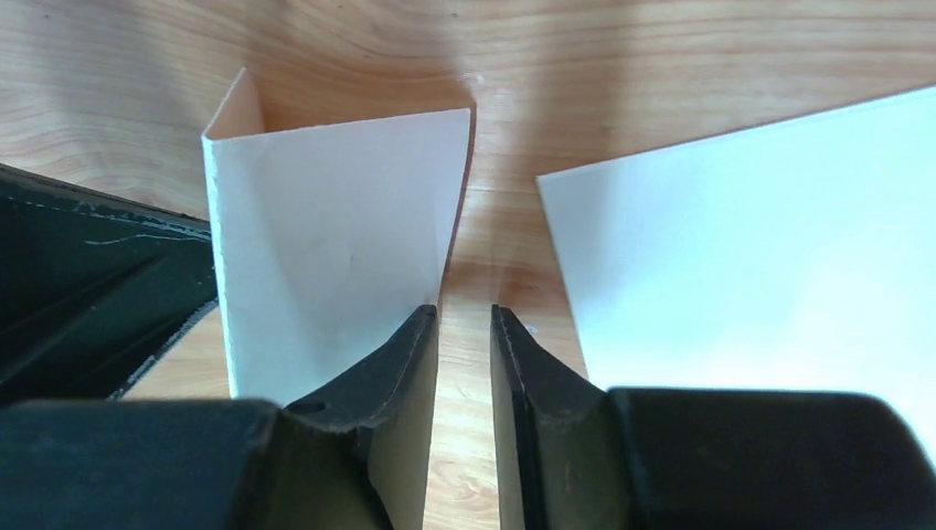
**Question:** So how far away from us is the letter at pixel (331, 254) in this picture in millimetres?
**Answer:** about 132 millimeters

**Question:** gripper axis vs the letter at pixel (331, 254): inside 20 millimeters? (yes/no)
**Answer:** no

